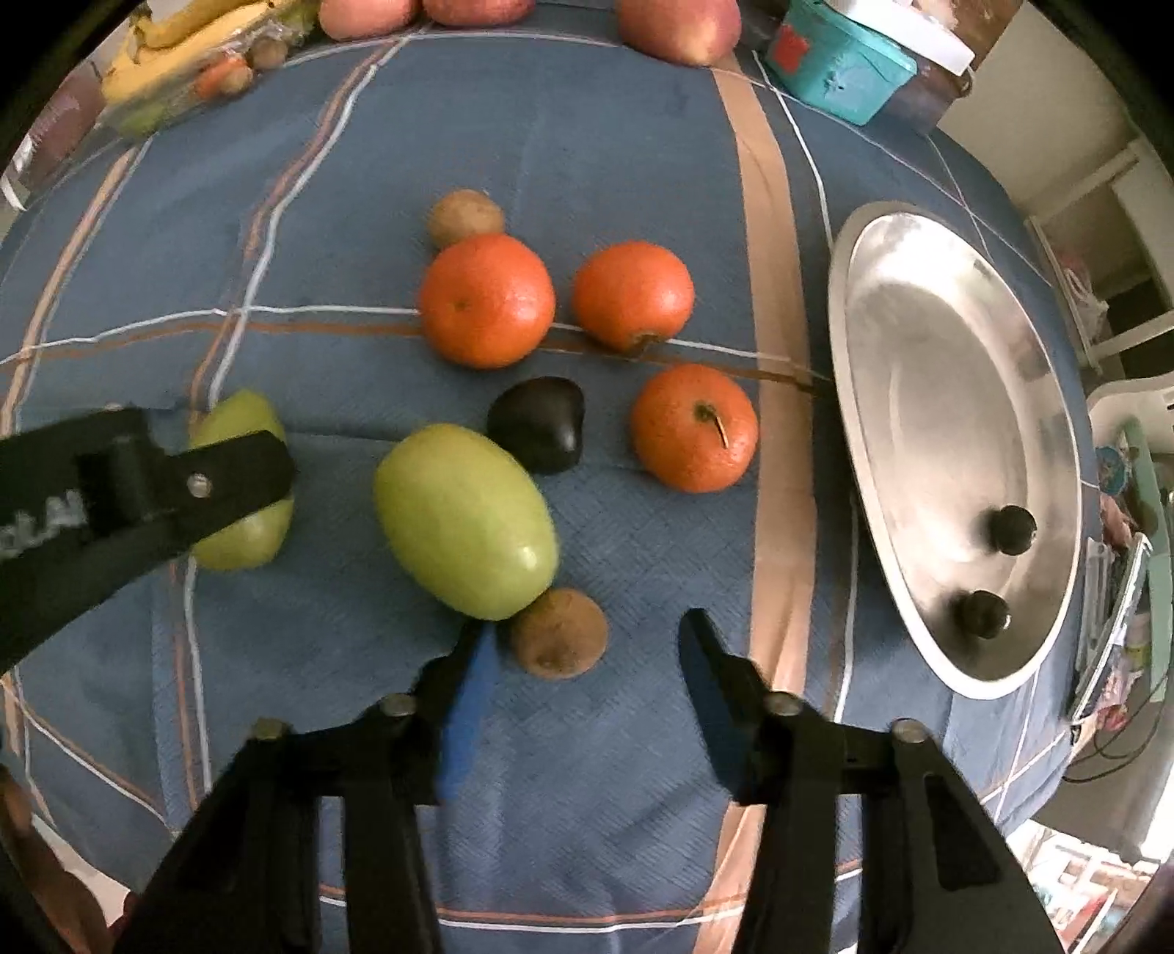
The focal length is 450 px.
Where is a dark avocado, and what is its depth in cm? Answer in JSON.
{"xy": [539, 424], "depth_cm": 11.7}
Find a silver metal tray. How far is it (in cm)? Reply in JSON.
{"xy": [946, 410], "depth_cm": 16.7}
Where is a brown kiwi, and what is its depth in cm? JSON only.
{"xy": [559, 632], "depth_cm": 11.1}
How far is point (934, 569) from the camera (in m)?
0.154
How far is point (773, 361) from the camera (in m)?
0.148
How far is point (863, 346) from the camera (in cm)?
15.9
